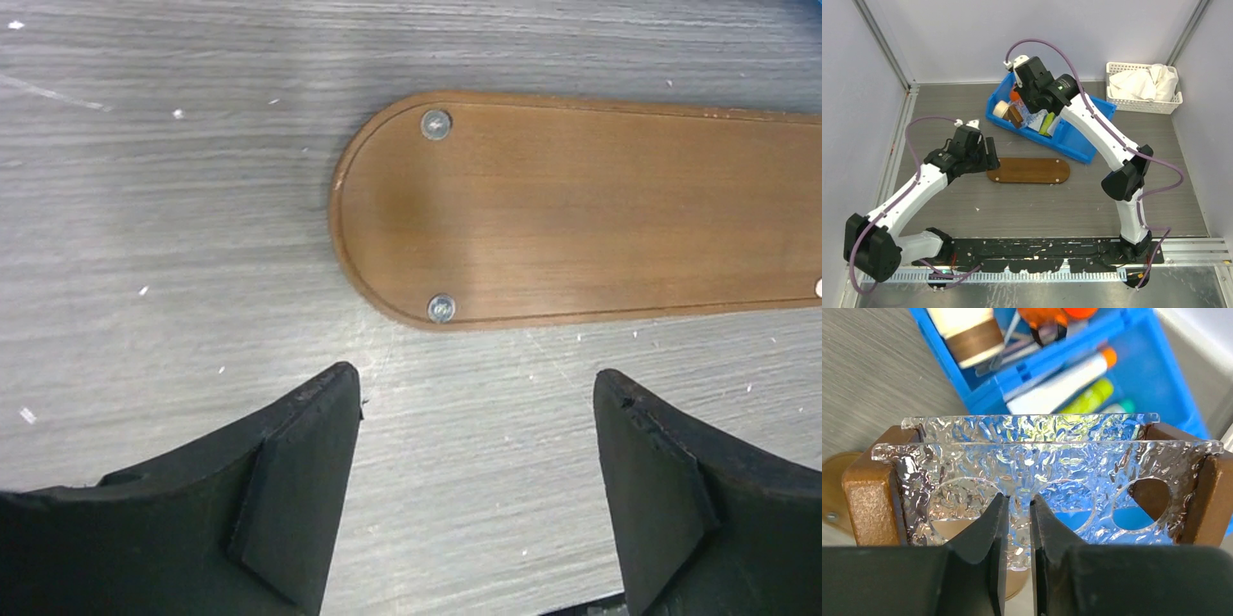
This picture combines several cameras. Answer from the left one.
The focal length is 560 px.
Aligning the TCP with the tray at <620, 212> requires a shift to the right.
